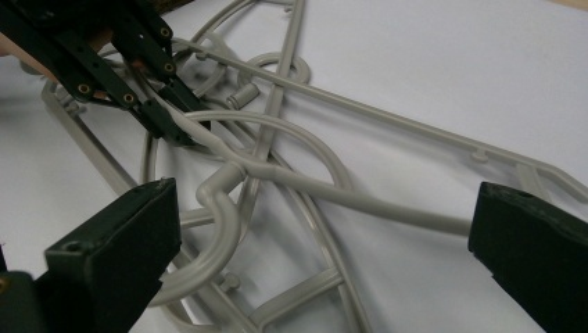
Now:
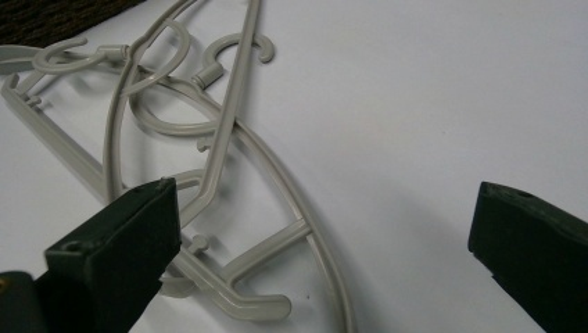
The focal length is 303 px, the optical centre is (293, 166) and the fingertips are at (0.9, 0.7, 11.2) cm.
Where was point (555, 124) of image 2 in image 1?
out of view
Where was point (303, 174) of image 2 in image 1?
[336, 217]
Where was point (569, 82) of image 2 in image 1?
out of view
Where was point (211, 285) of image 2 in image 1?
[242, 328]
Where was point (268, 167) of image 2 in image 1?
[302, 205]
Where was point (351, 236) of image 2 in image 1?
[382, 290]
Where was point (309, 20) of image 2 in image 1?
[347, 43]
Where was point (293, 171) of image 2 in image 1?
[327, 212]
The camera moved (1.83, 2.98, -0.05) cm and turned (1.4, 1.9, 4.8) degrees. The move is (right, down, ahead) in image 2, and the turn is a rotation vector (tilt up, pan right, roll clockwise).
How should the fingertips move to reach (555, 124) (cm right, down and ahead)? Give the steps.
Same point in image 1: out of view, so can't triangulate
Depth ≈ 19.2 cm
Right of the camera ≈ 16.8 cm
Down from the camera ≈ -2.7 cm
From the fingertips = (right, down, depth) - fingertips = (16.8, -2.7, 19.2) - (0.9, 0.7, 11.2) = (15.9, -3.4, 8.0) cm
Between the fingers? no
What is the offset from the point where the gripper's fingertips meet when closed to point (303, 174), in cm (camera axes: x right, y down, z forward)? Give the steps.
Same point in image 1: (336, 217)
Lens distortion: small
Corrected for the turn = (336, 217) rotated by (-1.4, -1.9, -4.8) degrees = (330, 221)
Disparity in y = 221 - 174 = 47 px
Pixels from centre = 221 - 166 = 55 px
Depth = (focal length · move down - pixels from centre · move ahead) / disparity = (303 · 2.98 - 55 · (-0.05)) / 47 = (902.94 - (-2.75)) / 47 = 905.69 / 47 = 19.3 cm
Right of the camera = (x - centre x) · depth / focal length = (303 - 293) · 19.3 / 303 = 0.6 cm
Down from the camera = (y - centre y) · depth / focal length = (174 - 166) · 19.3 / 303 = 0.5 cm
From the fingertips = (right, down, depth) - fingertips = (0.6, 0.5, 19.3) - (0.9, 0.7, 11.2) = (-0.3, -0.2, 8.1) cm
Between the fingers? no
